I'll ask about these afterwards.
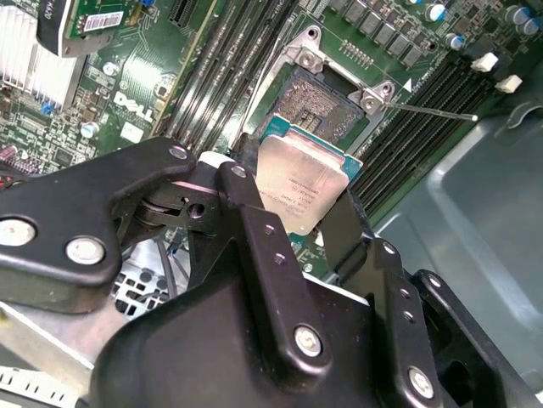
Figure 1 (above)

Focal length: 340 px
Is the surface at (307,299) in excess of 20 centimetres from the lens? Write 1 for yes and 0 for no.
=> 0
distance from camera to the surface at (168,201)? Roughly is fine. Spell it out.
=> ten centimetres
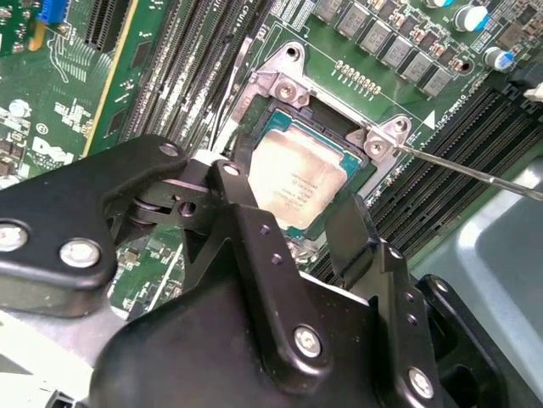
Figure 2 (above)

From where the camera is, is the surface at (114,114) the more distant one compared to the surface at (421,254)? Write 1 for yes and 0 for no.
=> 0
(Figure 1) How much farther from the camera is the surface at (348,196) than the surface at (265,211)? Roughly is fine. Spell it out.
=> five centimetres
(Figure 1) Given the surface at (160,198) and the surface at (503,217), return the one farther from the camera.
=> the surface at (503,217)
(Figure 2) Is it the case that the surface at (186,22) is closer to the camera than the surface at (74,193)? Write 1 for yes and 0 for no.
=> 0
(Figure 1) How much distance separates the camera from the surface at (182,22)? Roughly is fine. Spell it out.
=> eighteen centimetres
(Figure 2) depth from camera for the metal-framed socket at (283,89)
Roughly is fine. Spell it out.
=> fourteen centimetres
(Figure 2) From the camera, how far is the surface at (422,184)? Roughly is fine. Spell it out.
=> sixteen centimetres
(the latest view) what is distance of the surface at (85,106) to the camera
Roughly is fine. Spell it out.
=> fifteen centimetres
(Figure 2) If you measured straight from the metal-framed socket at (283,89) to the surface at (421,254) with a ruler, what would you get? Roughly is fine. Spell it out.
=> twelve centimetres
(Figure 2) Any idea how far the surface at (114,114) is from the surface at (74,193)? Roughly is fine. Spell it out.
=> seven centimetres
